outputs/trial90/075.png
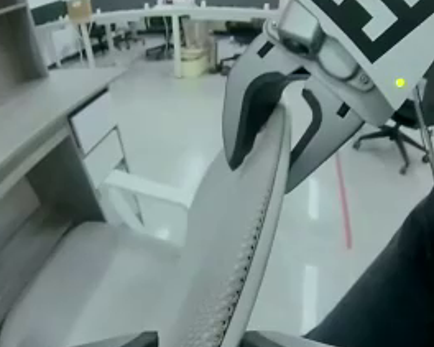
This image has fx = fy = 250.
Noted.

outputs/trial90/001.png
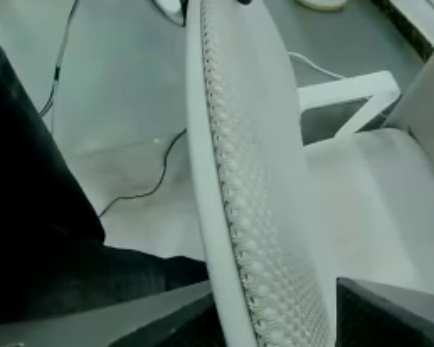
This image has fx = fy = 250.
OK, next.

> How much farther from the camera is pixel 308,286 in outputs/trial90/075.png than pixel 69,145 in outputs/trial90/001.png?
13.4 cm
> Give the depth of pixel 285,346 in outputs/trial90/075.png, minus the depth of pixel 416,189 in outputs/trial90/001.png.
-39.0 cm
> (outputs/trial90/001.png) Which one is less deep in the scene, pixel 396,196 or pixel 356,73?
Pixel 396,196
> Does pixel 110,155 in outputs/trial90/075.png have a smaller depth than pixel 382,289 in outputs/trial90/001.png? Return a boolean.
False
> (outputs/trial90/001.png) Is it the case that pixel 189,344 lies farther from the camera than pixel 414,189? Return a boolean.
False
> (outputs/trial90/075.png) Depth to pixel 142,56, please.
~360.1 cm
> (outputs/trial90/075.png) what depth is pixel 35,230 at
~75.0 cm
